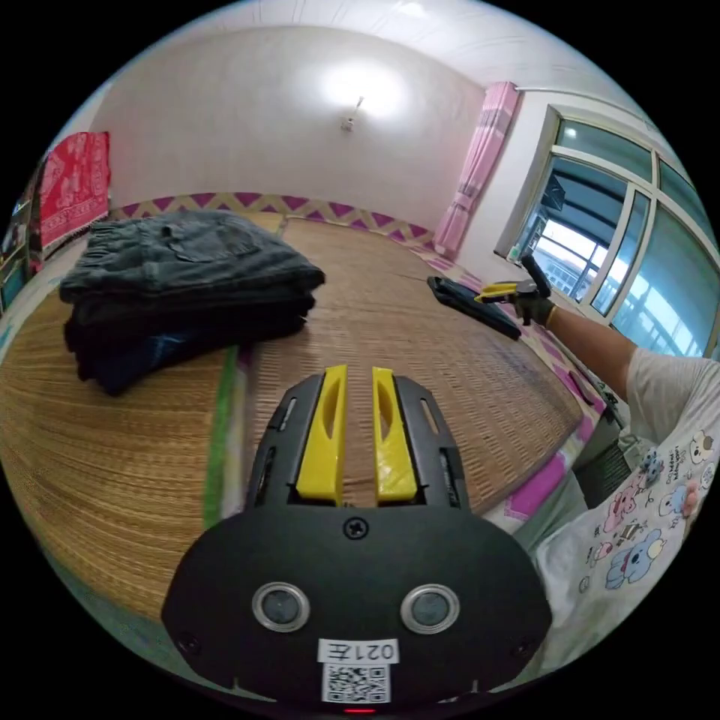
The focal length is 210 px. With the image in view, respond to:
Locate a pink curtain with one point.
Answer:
(481, 165)

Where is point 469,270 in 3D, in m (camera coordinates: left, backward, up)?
(-0.984, -1.710, 0.887)

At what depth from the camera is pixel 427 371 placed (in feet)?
1.302

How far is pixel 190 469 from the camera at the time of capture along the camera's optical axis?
0.151 m

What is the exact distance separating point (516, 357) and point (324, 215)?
6.081 ft

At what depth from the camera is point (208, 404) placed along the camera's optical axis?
0.210 meters

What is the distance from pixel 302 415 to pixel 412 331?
445mm

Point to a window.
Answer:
[622,247]

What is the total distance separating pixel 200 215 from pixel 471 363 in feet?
2.239

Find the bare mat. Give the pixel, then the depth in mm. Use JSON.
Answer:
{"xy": [420, 360], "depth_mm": 418}

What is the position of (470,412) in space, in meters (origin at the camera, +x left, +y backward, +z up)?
(-0.192, -0.344, -0.083)

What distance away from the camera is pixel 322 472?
6.6 cm

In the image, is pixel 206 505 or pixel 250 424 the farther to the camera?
pixel 250 424

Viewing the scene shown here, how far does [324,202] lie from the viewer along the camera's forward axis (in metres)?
1.518

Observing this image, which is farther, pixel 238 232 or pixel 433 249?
pixel 433 249

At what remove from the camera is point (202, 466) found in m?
0.159

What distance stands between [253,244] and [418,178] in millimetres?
2065

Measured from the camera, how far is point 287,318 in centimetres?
33.9

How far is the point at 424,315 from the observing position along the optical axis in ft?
1.923

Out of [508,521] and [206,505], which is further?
[508,521]

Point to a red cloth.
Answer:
(71,184)
